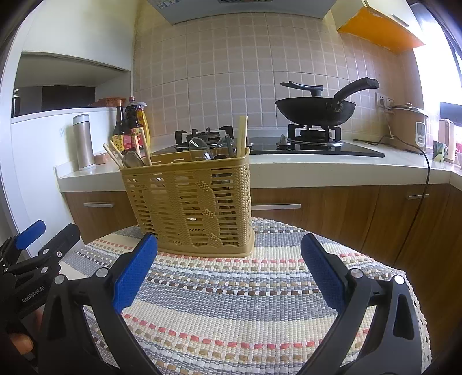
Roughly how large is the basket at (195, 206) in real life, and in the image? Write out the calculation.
Physical size: about 16.1 cm
Opposite edges: (184, 151), (190, 255)
Size in pixels = sqrt((190 - 184)^2 + (255 - 151)^2) = 104 px
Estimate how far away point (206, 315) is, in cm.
15.7
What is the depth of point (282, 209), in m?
0.36
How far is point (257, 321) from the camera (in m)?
0.15
